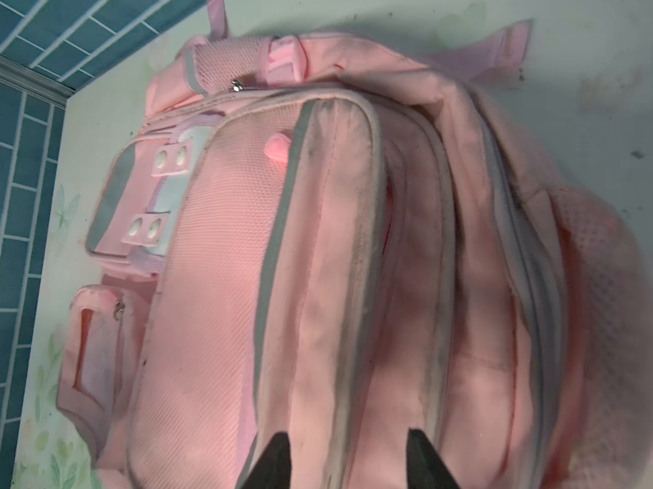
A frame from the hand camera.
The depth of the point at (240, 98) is 24.5 cm.
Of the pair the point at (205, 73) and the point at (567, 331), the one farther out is the point at (205, 73).
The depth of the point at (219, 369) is 15.7 cm.
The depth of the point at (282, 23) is 33.4 cm.
